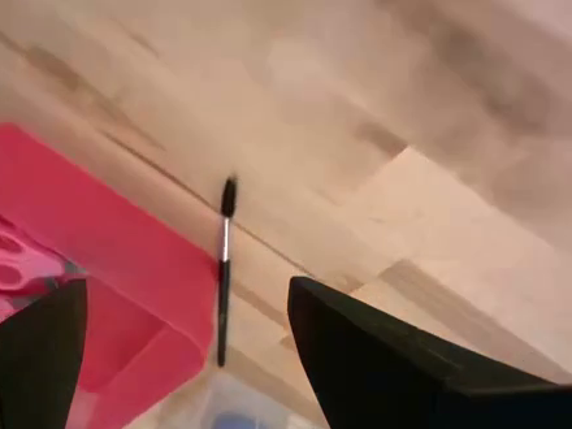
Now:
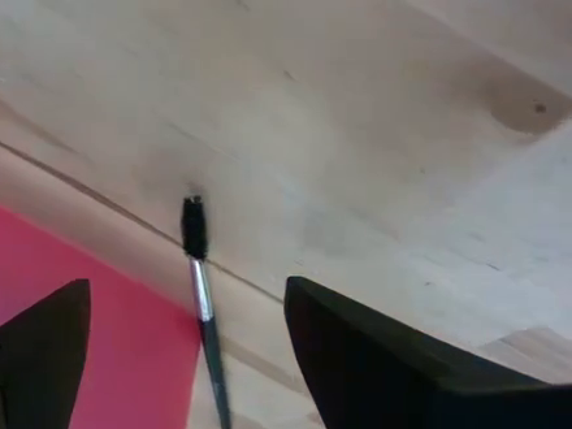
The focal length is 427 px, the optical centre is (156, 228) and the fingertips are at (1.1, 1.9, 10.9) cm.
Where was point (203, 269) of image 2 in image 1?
[229, 225]
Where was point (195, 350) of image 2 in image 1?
[213, 284]
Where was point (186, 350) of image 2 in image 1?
[207, 284]
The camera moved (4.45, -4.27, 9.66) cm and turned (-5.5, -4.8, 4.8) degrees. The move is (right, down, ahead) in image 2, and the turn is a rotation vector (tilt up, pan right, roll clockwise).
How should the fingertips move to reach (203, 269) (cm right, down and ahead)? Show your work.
Match in image 1: (229, 225)
Lens distortion: small
Without the rotation = (229, 225) rotated by (5.5, 4.8, -4.8) degrees = (265, 176)
Parallax in y = 176 − 269 = -93 px
Pixels from centre = 176 − 228 = -52 px
Depth = (focal length × move down − pixels from centre × move ahead) / parallax = (427 × (-4.27) − (-52) × 9.66) / (-93) = (-1823.29 − (-502.32)) / (-93) = -1320.97 / (-93) = 14.2 cm
Right of the camera = (x − centre x) × depth / focal length = (203 − 156) × 14.2 / 427 = 1.6 cm
Down from the camera = (y − centre y) × depth / focal length = (269 − 228) × 14.2 / 427 = 1.4 cm
Offset = (right, down, depth) − fingertips = (1.6, 1.4, 14.2) − (1.1, 1.9, 10.9) = (0.5, -0.5, 3.3) cm
Is that point where the fingertips would close? no
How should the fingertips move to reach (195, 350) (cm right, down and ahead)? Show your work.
Match in image 1: (213, 284)
Lens distortion: small
Without the rotation = (213, 284) rotated by (5.5, 4.8, -4.8) degrees = (252, 237)
Parallax in y = 237 − 350 = -113 px
Pixels from centre = 237 − 228 = 9 px
Depth = (focal length × move down − pixels from centre × move ahead) / parallax = (427 × (-4.27) − 9 × 9.66) / (-113) = (-1823.29 − 86.94) / (-113) = -1910.23 / (-113) = 16.9 cm
Right of the camera = (x − centre x) × depth / focal length = (195 − 156) × 16.9 / 427 = 1.5 cm
Down from the camera = (y − centre y) × depth / focal length = (350 − 228) × 16.9 / 427 = 4.8 cm
Offset = (right, down, depth) − fingertips = (1.5, 4.8, 16.9) − (1.1, 1.9, 10.9) = (0.4, 2.9, 6.0) cm
Is that point where the fingertips would close? no
